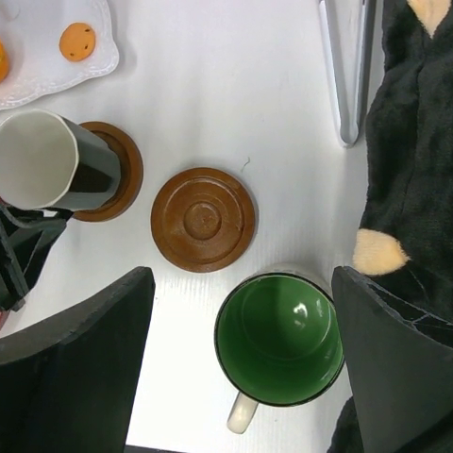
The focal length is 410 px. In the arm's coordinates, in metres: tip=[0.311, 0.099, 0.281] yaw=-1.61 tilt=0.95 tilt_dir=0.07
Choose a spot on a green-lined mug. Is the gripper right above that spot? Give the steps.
Green-lined mug: pixel (276, 335)
Where the gripper would land: (285, 258)
Gap right in the image ≈ -0.008 m
Gap up in the image ≈ -0.078 m
Image right, in the arm's axes = (cos(yaw), sin(yaw)) = (cos(-1.61), sin(-1.61)) = (-0.039, -0.999)
Image up, in the arm's axes = (-sin(yaw), cos(yaw)) = (0.999, -0.039)
Move = gap right × image right + gap up × image up = -0.008 × (-0.039, -0.999) + (-0.078) × (0.999, -0.039) = (-0.078, 0.011) m
New position = tip + move = (0.311, 0.099) + (-0.078, 0.011) = (0.233, 0.110) m
Length of the move = √((-0.078)² + 0.011²) = 0.079 m
Lined up (within 0.02 m)? 0.079 ≥ 0.02, so no
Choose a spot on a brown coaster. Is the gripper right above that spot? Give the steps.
Brown coaster: pixel (202, 212)
Where the gripper would land: (285, 258)
Gap right in the image ≈ -0.085 m
Gap up in the image ≈ 0.047 m
Image right, in the arm's axes = (cos(yaw), sin(yaw)) = (cos(-1.61), sin(-1.61)) = (-0.039, -0.999)
Image up, in the arm's axes = (-sin(yaw), cos(yaw)) = (0.999, -0.039)
Move = gap right × image right + gap up × image up = -0.085 × (-0.039, -0.999) + 0.047 × (0.999, -0.039) = (0.050, 0.083) m
New position = tip + move = (0.311, 0.099) + (0.050, 0.083) = (0.361, 0.182) m
Length of the move = √(0.050² + 0.083²) = 0.097 m
Lined up (within 0.02 m)? 0.097 ≥ 0.02, so no
